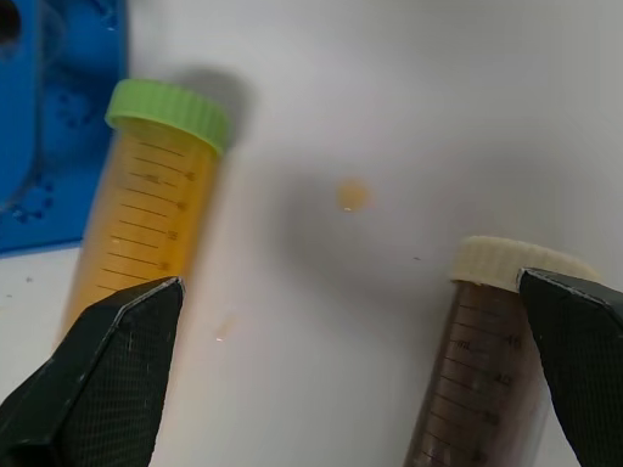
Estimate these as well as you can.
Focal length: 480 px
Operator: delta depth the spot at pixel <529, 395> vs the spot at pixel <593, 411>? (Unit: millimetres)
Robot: About 34 millimeters
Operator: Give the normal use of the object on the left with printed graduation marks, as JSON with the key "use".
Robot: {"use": "holding and measuring liquid samples"}
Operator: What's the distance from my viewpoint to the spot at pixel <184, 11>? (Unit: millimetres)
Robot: About 169 millimeters
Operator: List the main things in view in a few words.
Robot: Two capped tubes, a blue plastic object, black gripper fingers
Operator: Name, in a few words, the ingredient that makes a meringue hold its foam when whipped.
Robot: Egg whites
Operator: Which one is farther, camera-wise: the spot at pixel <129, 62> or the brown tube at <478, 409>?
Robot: The spot at pixel <129, 62>
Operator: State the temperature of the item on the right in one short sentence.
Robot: I can't tell its temperature from a photo.
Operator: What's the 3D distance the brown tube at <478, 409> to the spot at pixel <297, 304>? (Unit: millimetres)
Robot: About 59 millimeters
